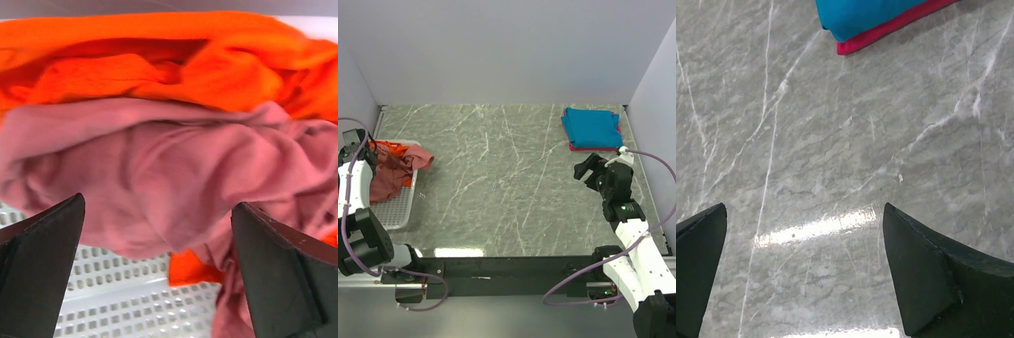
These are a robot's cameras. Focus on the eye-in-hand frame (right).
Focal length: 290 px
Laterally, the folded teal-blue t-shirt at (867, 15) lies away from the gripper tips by 52 mm to the right.
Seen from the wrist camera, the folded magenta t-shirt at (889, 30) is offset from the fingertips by 81 mm to the right.
